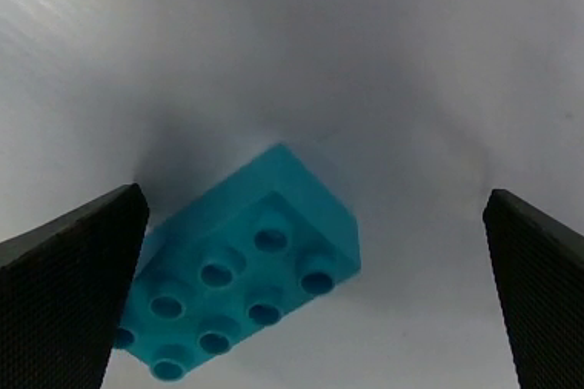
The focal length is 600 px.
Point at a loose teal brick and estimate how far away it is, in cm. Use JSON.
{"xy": [238, 268], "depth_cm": 12.8}
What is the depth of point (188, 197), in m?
0.148
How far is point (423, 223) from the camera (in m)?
0.155
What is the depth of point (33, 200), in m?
0.147
